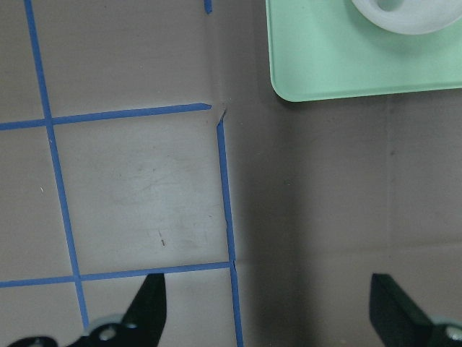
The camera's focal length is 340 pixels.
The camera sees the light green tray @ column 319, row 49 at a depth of 46.4 cm.
